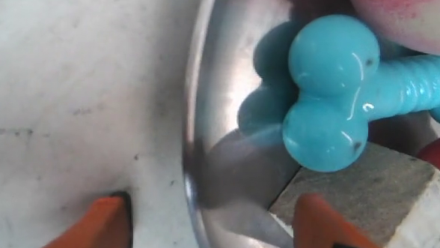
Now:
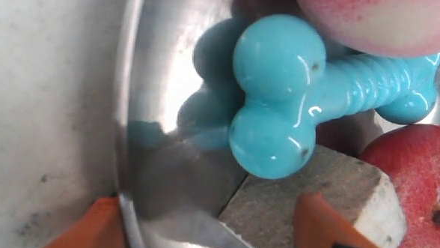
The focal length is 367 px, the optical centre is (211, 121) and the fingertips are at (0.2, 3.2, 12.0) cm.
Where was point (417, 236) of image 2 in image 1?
out of view
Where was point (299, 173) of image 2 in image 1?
[351, 168]
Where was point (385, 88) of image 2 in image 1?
[439, 88]
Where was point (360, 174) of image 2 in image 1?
[412, 170]
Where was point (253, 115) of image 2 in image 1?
[306, 109]
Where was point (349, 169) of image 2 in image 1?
[401, 165]
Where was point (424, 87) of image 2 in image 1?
out of view
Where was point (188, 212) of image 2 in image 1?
[241, 204]
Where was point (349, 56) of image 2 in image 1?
[404, 57]
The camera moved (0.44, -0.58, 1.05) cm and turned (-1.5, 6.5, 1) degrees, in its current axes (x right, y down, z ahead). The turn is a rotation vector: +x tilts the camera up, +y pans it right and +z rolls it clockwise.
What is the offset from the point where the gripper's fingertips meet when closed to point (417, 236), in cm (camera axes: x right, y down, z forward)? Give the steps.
Match in image 1: out of view, so can't triangulate
Depth ~ 15.0 cm
Right of the camera ~ 8.3 cm
Down from the camera ~ 4.6 cm
Offset = (right, down, depth) - fingertips = (8.3, 4.6, 15.0) - (0.2, 3.2, 12.0) = (8.1, 1.4, 3.0) cm
Would closing now pinch that exact spot? no
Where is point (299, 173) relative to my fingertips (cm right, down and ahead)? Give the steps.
Match in image 1: (351, 168)
Lens distortion: small
With the camera's turn undone = (351, 168) rotated by (1.5, -6.5, -1) degrees = (305, 155)
Disparity in y = 155 - 173 = -18 px
Pixels from centre = 155 - 121 = 34 px
Depth = (focal length * move down - pixels from centre * move ahead) / disparity = (367 * (-0.58) - 34 * 1.05) / (-18) = (-212.86 - 35.7) / (-18) = -248.56 / (-18) = 13.8 cm
Right of the camera = (x - centre x) * depth / focal length = (299 - 211) * 13.8 / 367 = 3.3 cm
Down from the camera = (y - centre y) * depth / focal length = (173 - 121) * 13.8 / 367 = 2.0 cm
Offset = (right, down, depth) - fingertips = (3.3, 2.0, 13.8) - (0.2, 3.2, 12.0) = (3.1, -1.2, 1.8) cm
Would closing now pinch that exact spot? no
